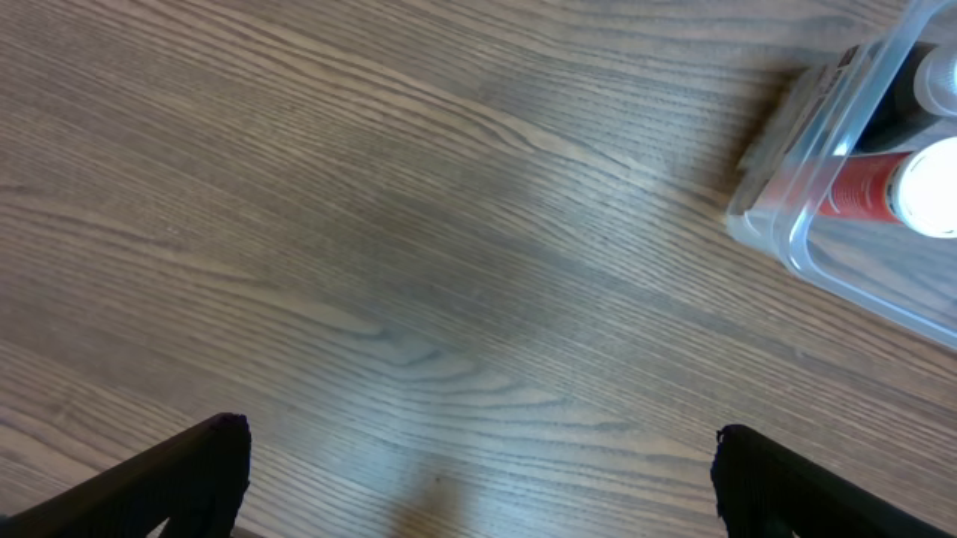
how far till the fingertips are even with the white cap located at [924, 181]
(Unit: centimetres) 9.4 centimetres
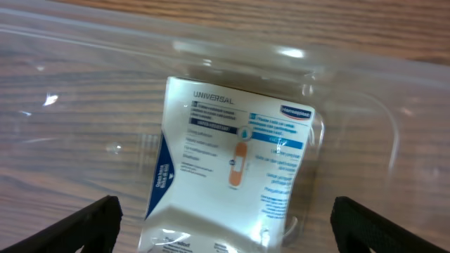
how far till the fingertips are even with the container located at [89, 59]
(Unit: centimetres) 9.9 centimetres
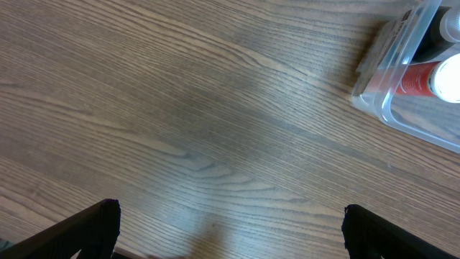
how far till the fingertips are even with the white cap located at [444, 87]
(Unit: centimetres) 9.1 centimetres
